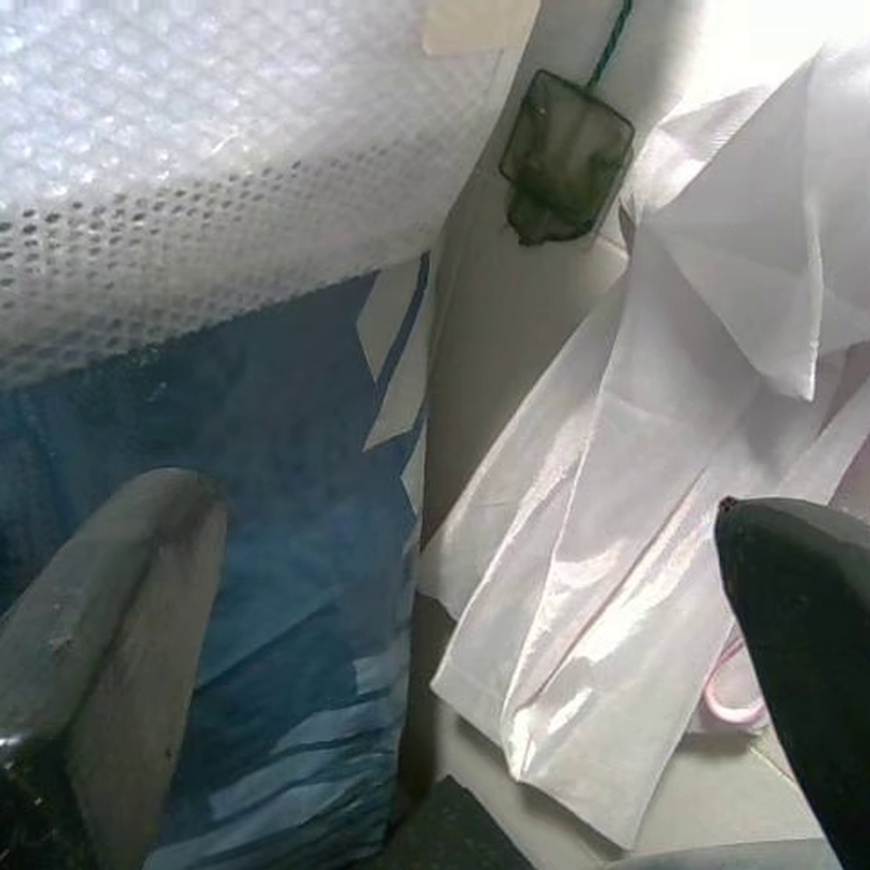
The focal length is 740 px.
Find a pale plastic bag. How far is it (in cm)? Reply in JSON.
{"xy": [789, 258], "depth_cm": 35.0}
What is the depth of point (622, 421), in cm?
45.7
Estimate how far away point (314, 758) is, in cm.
54.7
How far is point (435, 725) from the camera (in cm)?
77.7
